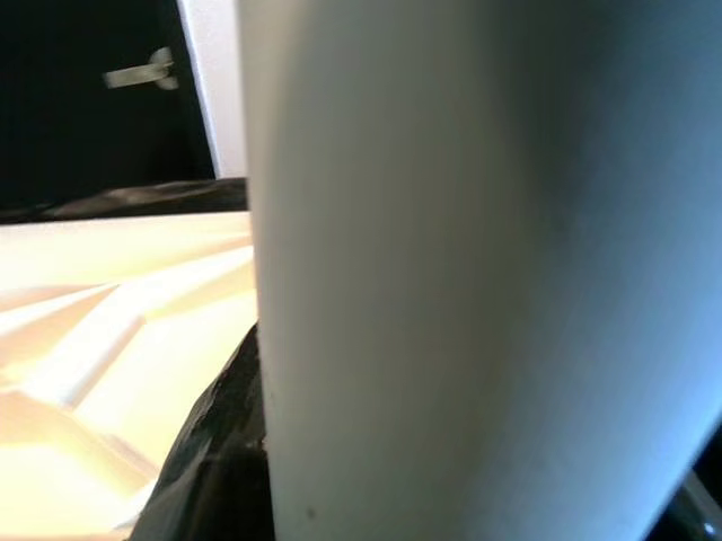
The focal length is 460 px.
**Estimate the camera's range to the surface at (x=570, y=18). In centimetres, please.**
3.9 centimetres.

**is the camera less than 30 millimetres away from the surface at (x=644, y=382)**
No.

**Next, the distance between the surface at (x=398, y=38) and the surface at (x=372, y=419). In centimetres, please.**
4.2 centimetres.

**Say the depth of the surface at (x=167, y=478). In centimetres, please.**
6.4 centimetres.

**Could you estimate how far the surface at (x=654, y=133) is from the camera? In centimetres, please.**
4.2 centimetres.

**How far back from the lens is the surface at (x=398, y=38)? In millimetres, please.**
38 millimetres.

